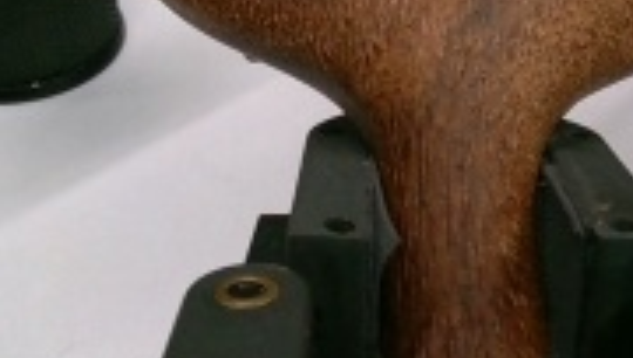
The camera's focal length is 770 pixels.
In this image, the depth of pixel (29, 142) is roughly 0.274 m.
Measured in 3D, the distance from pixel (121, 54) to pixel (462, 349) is 0.262 m.
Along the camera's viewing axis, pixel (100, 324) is 0.225 m out.
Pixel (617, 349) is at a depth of 0.071 m.
